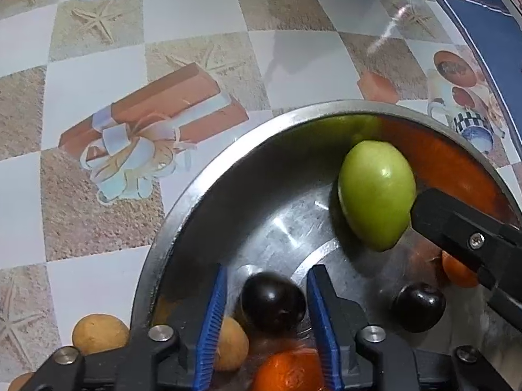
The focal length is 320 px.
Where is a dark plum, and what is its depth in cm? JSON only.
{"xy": [272, 302], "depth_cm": 12.5}
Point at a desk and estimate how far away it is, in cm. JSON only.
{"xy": [11, 154], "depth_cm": 14.3}
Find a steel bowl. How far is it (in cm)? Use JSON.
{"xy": [174, 238], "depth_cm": 11.9}
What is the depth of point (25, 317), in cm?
12.1
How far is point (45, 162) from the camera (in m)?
0.146
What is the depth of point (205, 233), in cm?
13.2
